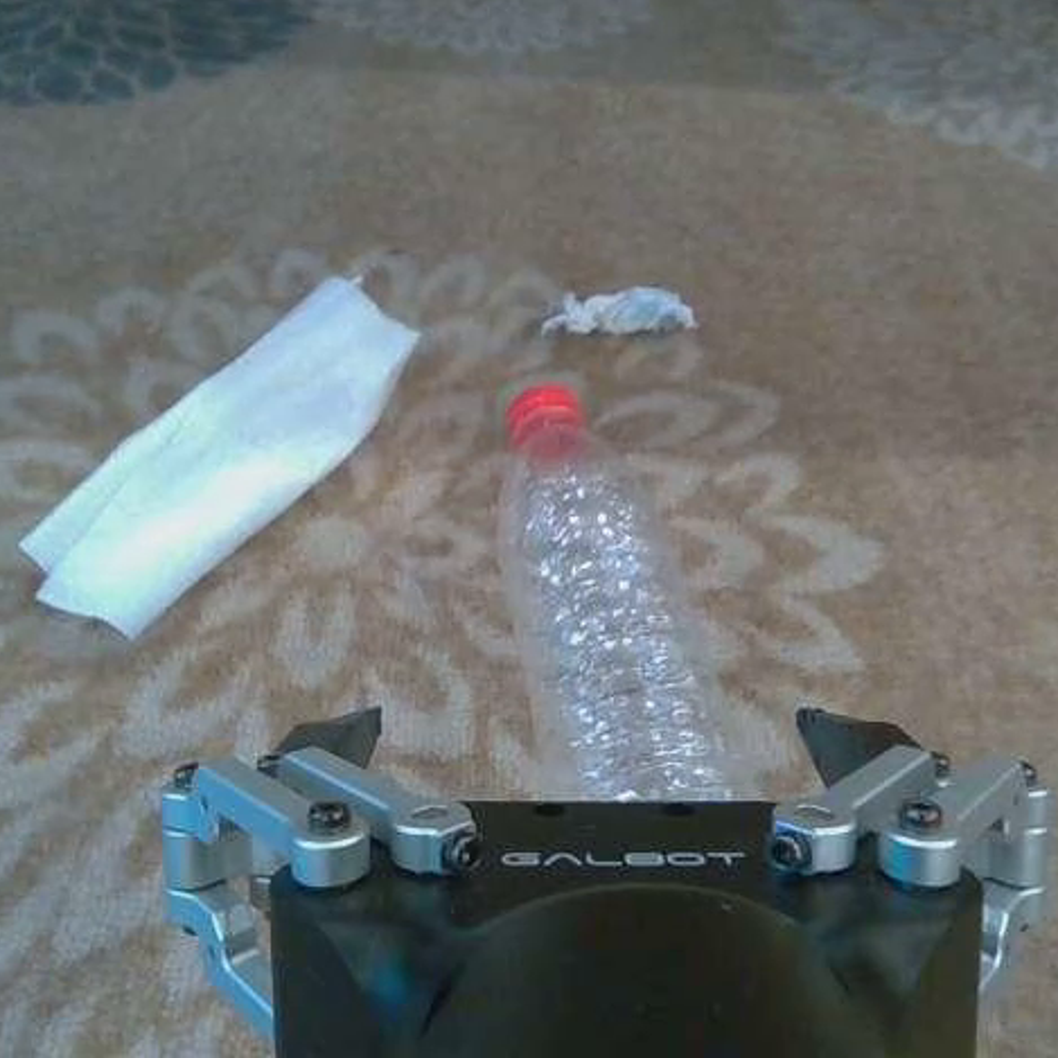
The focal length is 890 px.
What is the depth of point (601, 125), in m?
0.634
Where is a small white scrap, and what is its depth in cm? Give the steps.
Location: (632, 312)
Endpoints: (550, 316), (690, 307)
Size in pixels = √((690 - 550)² + (316 - 307)²) = 140 px
Physical size ≈ 7.5 cm
Distance = focal length × physical size / size in pixels = 890 × 7.5 / 140 = 47.7 cm
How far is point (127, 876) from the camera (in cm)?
27.7
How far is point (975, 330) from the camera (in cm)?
49.8
